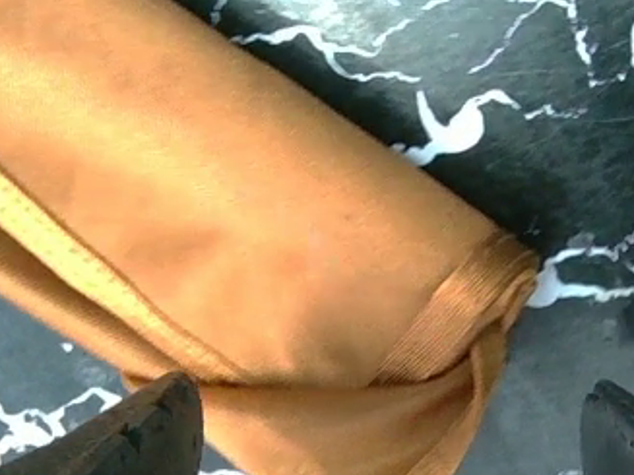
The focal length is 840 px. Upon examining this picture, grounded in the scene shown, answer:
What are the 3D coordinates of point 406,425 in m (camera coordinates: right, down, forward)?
(0.017, 0.036, 0.156)

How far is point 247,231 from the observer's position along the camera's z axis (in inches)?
6.37

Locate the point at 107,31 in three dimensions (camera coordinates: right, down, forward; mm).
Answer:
(-39, -39, 168)

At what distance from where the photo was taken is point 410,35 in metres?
0.150

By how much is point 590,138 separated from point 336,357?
0.062 m

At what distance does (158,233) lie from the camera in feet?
0.576

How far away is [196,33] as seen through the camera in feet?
0.534

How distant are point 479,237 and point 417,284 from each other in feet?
0.044

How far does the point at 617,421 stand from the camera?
11.8cm

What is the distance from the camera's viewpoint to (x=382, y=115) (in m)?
0.159

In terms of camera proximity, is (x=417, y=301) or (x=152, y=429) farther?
(x=417, y=301)

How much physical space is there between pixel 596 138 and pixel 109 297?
10.7 centimetres

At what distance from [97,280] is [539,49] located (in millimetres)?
104

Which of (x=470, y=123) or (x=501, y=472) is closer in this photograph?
(x=470, y=123)

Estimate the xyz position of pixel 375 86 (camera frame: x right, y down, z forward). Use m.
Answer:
(0.011, -0.028, 0.157)

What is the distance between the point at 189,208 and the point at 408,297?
4.9 cm

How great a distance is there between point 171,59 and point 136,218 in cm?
3.4

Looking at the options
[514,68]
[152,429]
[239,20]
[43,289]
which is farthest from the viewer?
[43,289]

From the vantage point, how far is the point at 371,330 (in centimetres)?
15.4

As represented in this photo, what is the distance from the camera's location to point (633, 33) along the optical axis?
0.131 metres

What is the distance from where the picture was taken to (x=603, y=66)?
135 mm

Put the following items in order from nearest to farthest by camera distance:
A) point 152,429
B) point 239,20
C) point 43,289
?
point 152,429, point 239,20, point 43,289

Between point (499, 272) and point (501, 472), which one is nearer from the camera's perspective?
point (499, 272)
